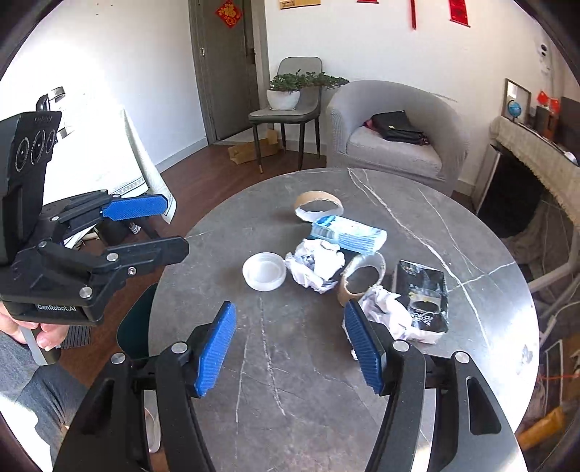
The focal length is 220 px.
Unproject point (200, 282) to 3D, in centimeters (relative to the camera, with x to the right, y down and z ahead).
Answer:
(-9.4, 4.0, 22.0)

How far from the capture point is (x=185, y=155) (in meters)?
1.975

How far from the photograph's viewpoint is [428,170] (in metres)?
0.848

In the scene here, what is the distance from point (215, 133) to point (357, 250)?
2473mm

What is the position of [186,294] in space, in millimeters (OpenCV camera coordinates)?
(-106, 52, 209)

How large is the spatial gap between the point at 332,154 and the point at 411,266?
968 mm

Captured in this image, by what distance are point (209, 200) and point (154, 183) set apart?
73.7cm

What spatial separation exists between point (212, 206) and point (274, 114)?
68.3cm

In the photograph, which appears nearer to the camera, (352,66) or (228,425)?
(228,425)

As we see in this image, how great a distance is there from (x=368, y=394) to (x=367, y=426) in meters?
0.027

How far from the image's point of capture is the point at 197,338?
3.25 inches

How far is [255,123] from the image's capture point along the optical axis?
51.79 inches

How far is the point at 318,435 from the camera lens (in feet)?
0.375

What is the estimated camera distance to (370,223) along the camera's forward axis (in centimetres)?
27.5

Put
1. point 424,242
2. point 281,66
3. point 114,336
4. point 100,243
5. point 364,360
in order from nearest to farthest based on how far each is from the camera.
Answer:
1. point 364,360
2. point 424,242
3. point 114,336
4. point 100,243
5. point 281,66

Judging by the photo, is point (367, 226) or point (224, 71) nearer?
point (367, 226)

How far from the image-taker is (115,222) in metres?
1.006

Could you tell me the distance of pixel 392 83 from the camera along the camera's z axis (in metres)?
1.037

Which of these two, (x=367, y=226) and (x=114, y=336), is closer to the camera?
(x=367, y=226)

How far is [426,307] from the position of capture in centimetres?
15.6

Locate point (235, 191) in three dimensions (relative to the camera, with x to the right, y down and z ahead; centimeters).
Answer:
(-34.6, -34.0, 136.9)

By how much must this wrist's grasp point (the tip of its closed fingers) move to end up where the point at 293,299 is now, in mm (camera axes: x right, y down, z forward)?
(3, 14, 73)

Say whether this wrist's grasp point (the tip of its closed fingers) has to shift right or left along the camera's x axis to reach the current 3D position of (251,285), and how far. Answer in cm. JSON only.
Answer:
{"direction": "left", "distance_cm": 3.6}

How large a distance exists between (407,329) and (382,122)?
1.276 metres

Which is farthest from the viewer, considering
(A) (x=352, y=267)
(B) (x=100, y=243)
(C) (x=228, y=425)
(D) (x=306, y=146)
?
(D) (x=306, y=146)

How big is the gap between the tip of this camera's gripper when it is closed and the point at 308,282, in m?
0.060

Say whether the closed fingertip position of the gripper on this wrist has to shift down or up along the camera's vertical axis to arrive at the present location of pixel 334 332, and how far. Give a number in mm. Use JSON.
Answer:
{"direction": "down", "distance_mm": 37}
